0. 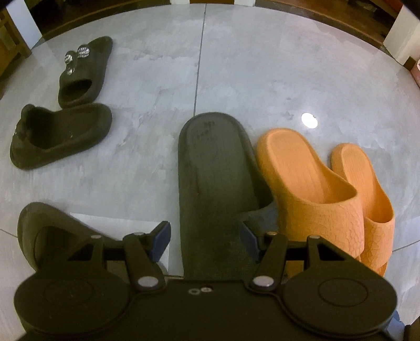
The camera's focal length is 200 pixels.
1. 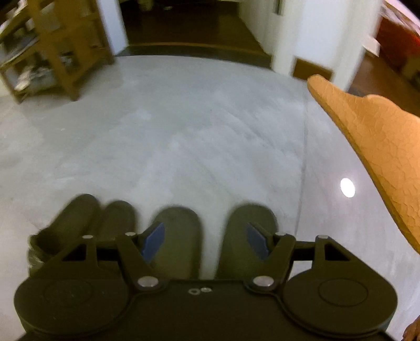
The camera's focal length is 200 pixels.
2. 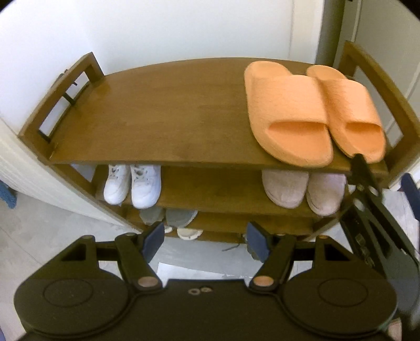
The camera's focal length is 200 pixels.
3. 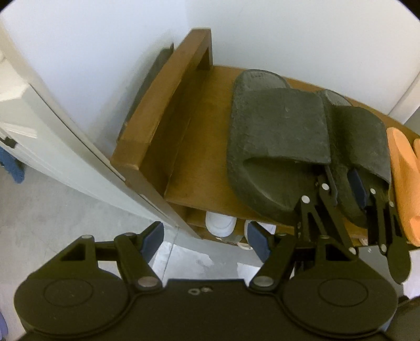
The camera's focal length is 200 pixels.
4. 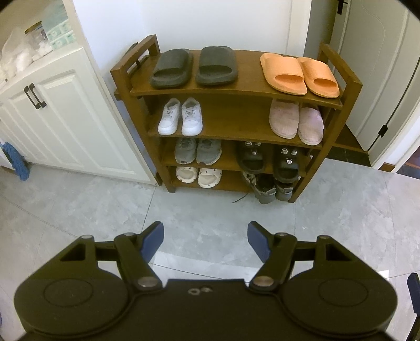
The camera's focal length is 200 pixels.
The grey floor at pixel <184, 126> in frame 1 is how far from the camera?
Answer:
From where the picture was taken, the grey floor at pixel <184, 126> in frame 1 is about 18.3 inches away.
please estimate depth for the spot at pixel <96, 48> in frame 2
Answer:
The z-distance from the camera to the spot at pixel <96, 48> in frame 2 is 15.6 inches.
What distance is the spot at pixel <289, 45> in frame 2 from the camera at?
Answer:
The depth of the spot at pixel <289, 45> in frame 2 is 14.0 inches.
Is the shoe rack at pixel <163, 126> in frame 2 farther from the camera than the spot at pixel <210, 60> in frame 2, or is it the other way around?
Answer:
From the camera's viewpoint, the farther of the shoe rack at pixel <163, 126> in frame 2 and the spot at pixel <210, 60> in frame 2 is the spot at pixel <210, 60> in frame 2.
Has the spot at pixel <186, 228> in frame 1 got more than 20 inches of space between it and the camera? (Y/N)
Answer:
N
